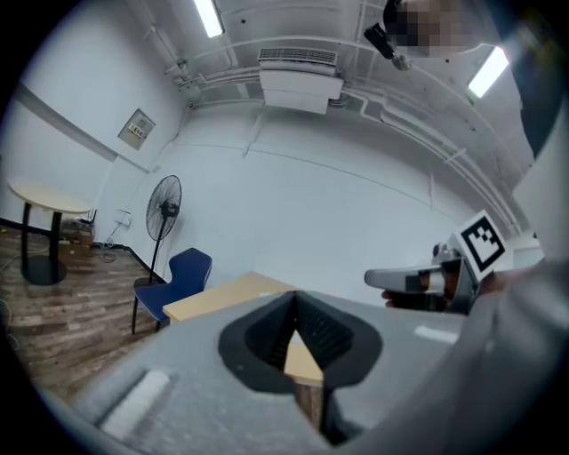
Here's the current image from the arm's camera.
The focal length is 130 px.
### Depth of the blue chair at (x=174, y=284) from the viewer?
~0.87 m

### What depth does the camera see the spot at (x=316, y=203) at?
~1.36 m

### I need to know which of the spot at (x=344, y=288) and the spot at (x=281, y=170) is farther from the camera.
the spot at (x=281, y=170)

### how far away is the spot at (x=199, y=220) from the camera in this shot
~1.41 m

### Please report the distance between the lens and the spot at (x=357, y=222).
~1.30 m

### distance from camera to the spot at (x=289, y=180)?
~1.42 m

